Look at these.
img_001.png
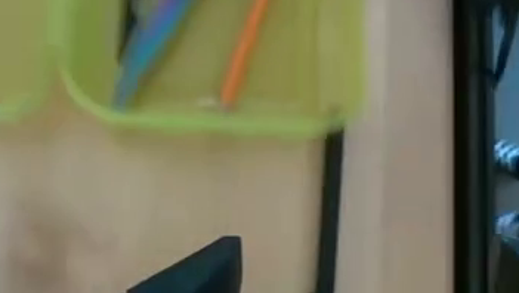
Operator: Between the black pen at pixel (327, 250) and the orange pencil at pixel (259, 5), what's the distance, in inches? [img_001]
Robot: 5.4
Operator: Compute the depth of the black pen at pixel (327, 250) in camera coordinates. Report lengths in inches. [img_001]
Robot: 10.0
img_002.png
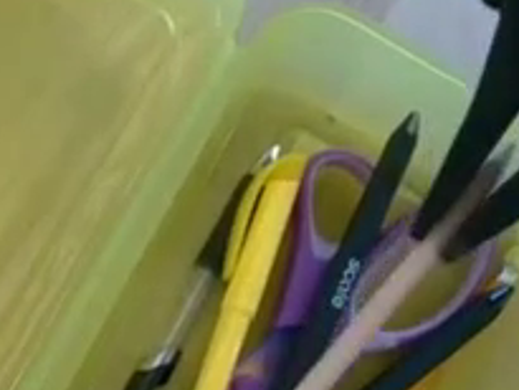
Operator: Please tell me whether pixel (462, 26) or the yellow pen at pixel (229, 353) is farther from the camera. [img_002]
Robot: pixel (462, 26)
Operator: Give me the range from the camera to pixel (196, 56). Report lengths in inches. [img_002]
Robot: 12.5
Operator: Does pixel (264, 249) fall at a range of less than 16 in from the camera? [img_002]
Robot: Yep.
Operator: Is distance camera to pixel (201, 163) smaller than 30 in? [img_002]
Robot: Yep.
